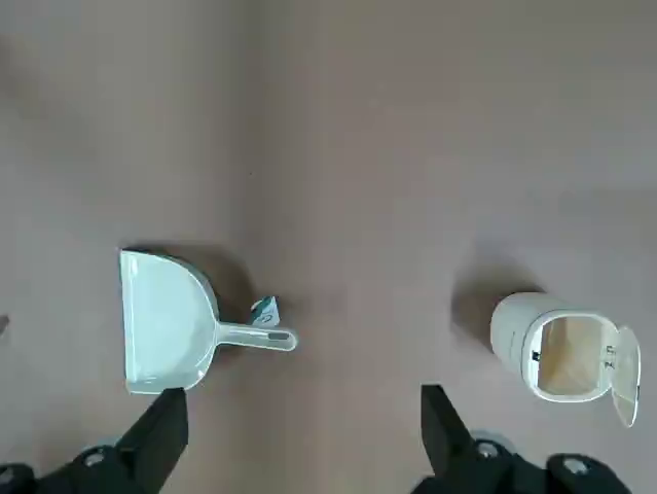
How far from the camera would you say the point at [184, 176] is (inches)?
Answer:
24.5 inches
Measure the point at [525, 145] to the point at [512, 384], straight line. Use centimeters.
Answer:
40.0 centimeters
